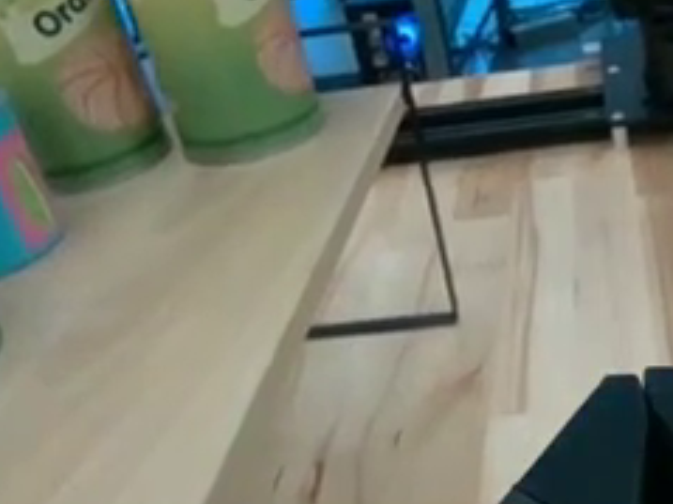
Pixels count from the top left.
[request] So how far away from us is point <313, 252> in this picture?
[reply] 337 mm.
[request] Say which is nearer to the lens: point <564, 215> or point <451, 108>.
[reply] Point <564, 215>.
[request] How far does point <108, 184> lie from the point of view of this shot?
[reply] 439 mm.
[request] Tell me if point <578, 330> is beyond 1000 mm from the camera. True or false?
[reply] False.
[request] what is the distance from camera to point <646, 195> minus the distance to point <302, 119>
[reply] 182 mm.
